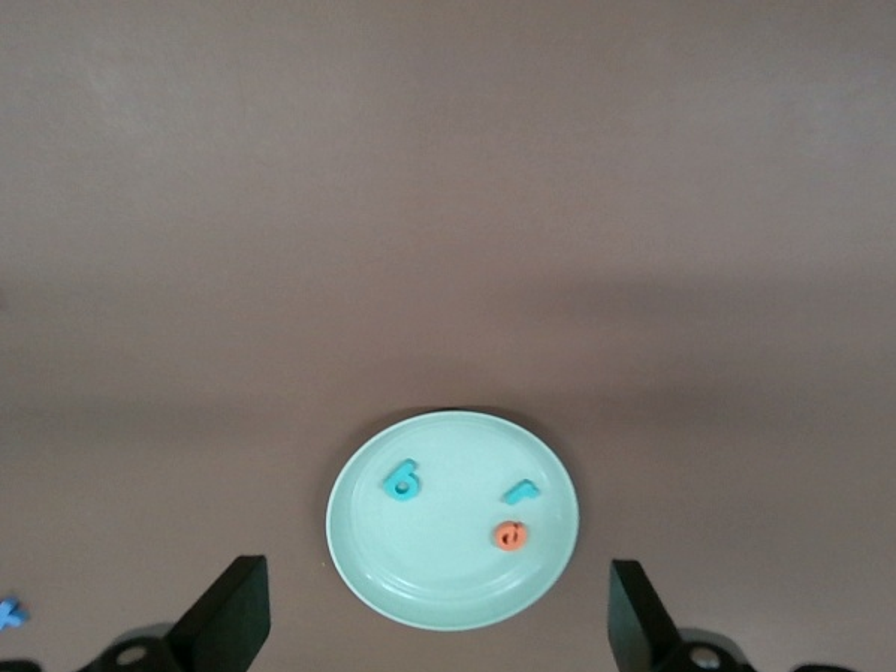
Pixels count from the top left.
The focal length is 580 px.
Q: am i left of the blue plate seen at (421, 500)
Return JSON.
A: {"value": false}
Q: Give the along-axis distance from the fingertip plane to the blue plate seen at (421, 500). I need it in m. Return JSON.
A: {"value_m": 0.298}
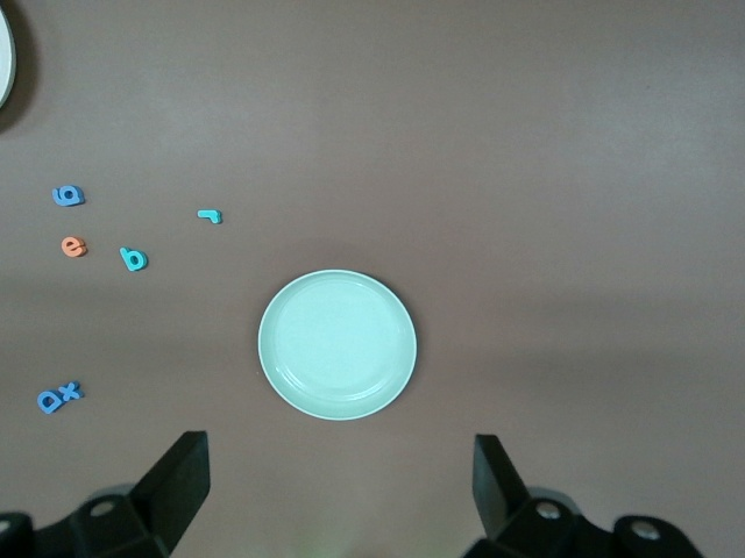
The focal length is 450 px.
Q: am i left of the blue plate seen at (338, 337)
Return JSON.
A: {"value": false}
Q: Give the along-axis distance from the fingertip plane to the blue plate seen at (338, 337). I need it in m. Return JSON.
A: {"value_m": 0.412}
